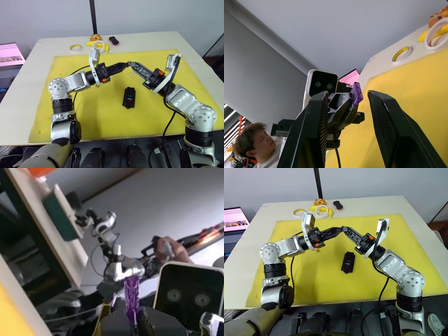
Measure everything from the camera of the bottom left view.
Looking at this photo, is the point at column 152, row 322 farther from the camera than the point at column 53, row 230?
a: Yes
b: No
b: No

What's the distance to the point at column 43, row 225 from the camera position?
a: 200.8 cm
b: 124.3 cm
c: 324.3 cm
b: 124.3 cm

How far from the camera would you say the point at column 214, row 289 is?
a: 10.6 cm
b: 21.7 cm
b: 21.7 cm

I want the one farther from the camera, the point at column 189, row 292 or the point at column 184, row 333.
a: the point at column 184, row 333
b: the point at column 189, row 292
b: the point at column 189, row 292

